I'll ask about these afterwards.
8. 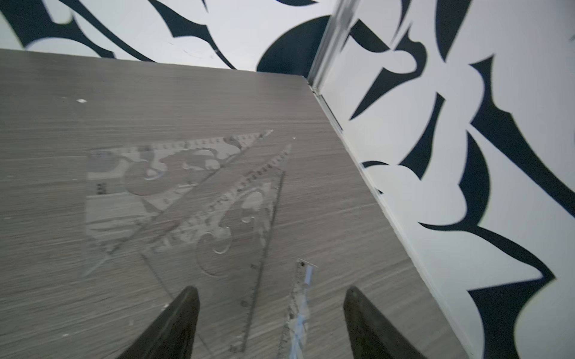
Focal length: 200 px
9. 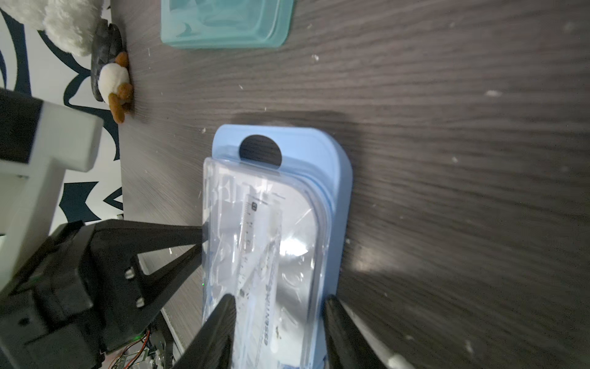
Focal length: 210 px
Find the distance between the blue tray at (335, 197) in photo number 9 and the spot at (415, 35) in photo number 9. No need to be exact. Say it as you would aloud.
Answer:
six centimetres
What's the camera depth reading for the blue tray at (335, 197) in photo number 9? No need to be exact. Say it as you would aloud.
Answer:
nine centimetres
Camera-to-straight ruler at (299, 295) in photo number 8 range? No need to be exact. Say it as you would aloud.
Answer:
twenty-one centimetres
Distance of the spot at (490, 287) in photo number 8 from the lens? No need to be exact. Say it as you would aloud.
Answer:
twenty-six centimetres
